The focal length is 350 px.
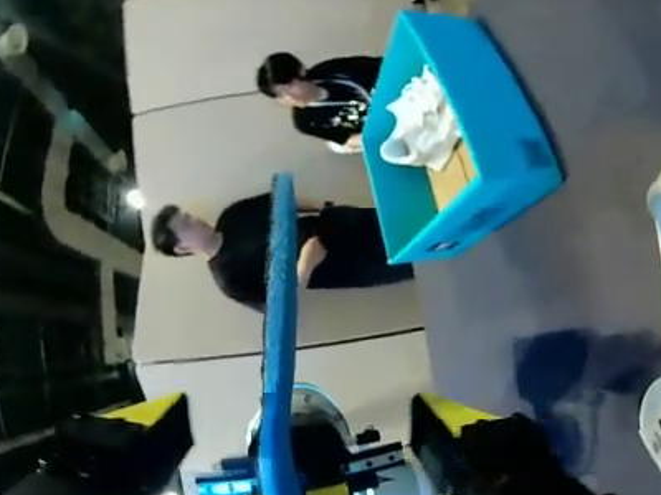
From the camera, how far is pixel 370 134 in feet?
2.388

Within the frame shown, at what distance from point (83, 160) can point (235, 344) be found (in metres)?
4.195

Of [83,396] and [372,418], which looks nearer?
[372,418]

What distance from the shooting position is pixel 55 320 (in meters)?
3.456

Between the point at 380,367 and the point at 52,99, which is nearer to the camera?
the point at 380,367

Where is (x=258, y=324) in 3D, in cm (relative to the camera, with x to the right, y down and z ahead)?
(-33.8, 36.3, 159.5)

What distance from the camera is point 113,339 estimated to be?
4.585 meters

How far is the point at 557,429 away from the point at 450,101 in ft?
1.548

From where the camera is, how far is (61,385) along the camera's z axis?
11.146 feet

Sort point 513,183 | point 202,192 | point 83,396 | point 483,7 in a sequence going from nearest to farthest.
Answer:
point 513,183 < point 483,7 < point 202,192 < point 83,396

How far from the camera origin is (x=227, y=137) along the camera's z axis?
1857mm

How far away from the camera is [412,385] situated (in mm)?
1671

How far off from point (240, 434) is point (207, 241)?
3.363 ft

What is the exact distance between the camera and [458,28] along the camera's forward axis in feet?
1.400

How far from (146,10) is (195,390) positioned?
2223mm

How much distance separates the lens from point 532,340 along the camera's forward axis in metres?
0.455

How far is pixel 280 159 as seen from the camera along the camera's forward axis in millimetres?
1913

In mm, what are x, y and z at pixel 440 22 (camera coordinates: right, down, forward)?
(170, -339, 425)

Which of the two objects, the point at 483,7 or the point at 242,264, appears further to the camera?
the point at 242,264

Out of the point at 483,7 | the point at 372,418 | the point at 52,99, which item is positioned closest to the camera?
the point at 483,7

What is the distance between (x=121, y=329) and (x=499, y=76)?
18.982 feet

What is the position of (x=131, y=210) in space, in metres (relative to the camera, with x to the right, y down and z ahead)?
(-2.981, -0.606, 4.626)

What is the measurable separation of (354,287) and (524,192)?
134.4 cm
